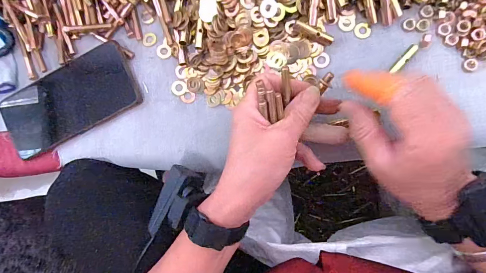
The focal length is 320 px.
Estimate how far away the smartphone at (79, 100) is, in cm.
37.1
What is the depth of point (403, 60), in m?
0.316
